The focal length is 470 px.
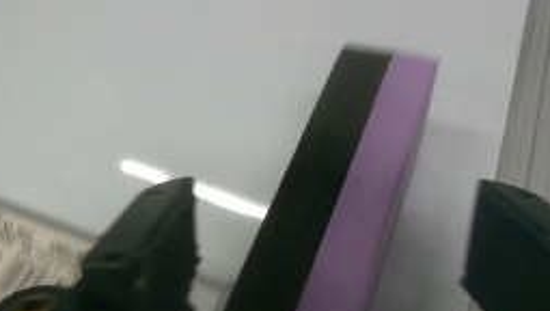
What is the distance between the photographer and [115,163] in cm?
19.1

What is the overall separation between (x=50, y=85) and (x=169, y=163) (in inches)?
3.05

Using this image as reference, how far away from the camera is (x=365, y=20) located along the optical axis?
0.725ft

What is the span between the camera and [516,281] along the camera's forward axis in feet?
0.26

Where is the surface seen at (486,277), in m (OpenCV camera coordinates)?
(0.041, 0.024, 0.089)

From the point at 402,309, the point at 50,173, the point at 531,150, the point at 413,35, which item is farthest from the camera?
the point at 413,35

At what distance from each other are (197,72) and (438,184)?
115 mm

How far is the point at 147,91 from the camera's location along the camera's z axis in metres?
0.21

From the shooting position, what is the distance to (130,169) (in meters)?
0.19

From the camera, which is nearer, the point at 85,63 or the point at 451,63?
the point at 451,63

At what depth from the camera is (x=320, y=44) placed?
216 mm

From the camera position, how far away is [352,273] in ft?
0.34

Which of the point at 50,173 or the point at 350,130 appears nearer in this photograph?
the point at 350,130

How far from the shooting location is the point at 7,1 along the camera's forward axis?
0.26 m

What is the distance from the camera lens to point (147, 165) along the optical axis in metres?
0.19

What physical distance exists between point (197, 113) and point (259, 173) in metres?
0.04

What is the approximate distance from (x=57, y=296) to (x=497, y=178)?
0.15 metres

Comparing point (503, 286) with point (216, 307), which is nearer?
point (503, 286)

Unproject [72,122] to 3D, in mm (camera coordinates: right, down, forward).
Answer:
(-87, -14, 206)

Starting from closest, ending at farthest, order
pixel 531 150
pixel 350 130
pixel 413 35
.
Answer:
pixel 350 130
pixel 531 150
pixel 413 35

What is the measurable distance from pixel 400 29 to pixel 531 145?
0.08 meters

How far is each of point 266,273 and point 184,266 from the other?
0.078ft

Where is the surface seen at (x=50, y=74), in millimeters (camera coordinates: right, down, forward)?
(-105, -38, 224)
